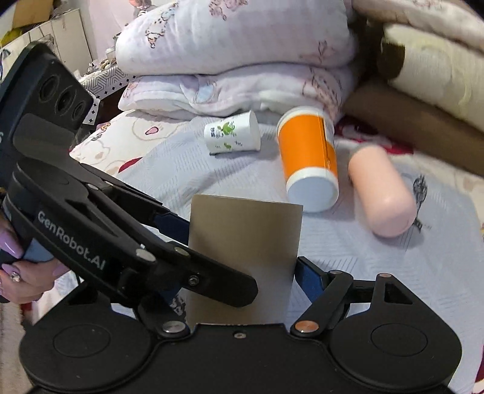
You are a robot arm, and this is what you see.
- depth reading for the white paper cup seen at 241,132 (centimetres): 32.0
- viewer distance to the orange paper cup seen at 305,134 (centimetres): 25.8
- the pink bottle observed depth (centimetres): 18.8
